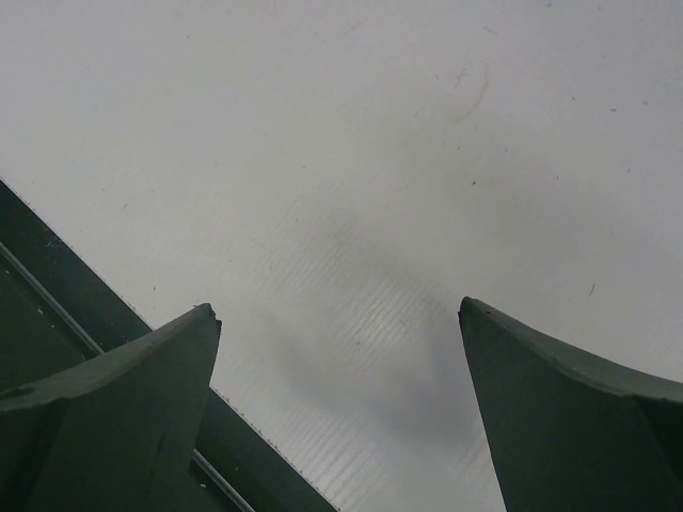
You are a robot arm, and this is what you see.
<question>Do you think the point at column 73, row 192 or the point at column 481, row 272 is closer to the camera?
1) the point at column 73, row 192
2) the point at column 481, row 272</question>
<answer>2</answer>
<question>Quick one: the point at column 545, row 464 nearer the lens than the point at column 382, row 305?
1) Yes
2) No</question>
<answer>1</answer>
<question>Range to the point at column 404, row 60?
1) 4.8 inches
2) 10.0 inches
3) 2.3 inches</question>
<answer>2</answer>
